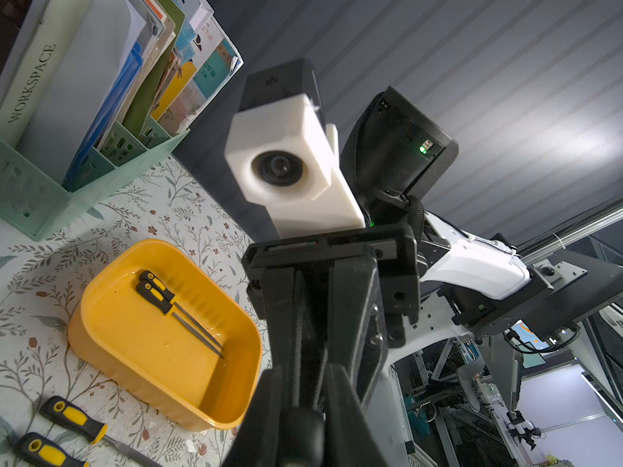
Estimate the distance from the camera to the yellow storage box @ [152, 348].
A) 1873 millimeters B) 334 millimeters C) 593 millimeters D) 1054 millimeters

B

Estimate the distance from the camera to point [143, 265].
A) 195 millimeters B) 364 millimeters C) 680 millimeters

B

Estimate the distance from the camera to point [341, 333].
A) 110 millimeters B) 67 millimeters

A

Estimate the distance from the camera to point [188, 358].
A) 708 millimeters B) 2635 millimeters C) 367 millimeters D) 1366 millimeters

C

